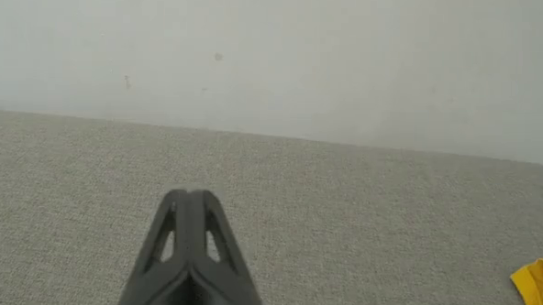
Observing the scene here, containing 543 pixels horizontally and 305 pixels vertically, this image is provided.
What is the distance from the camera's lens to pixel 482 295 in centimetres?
31.5

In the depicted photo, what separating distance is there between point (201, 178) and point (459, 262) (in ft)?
0.658

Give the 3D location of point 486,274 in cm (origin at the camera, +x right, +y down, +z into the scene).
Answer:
(14.3, 8.3, 33.3)

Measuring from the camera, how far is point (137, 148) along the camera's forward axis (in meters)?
0.412

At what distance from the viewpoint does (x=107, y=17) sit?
0.540 metres

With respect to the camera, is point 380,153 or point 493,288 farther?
point 380,153

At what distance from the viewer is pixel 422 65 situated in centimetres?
55.2

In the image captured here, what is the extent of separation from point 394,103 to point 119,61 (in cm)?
35.1

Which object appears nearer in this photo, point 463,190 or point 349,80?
point 463,190

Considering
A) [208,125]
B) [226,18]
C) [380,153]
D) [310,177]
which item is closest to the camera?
[310,177]

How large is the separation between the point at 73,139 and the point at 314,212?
0.772ft

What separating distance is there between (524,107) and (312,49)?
25.0 cm

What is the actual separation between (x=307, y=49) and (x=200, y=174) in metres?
0.239

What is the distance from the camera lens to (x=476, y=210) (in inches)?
15.97

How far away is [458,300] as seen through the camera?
1.003ft

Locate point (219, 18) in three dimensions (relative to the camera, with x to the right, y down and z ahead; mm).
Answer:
(-62, -160, 536)

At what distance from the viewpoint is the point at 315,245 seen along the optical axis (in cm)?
32.9

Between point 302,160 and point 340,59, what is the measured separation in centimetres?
17.5

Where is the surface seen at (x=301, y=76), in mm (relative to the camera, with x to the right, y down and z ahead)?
(35, -93, 569)

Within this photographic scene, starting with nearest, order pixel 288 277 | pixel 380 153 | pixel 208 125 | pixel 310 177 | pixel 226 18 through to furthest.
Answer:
pixel 288 277 < pixel 310 177 < pixel 380 153 < pixel 226 18 < pixel 208 125

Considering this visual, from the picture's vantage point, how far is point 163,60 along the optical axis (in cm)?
56.7

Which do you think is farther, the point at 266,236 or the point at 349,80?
the point at 349,80

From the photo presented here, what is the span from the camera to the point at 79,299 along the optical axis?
25.7cm
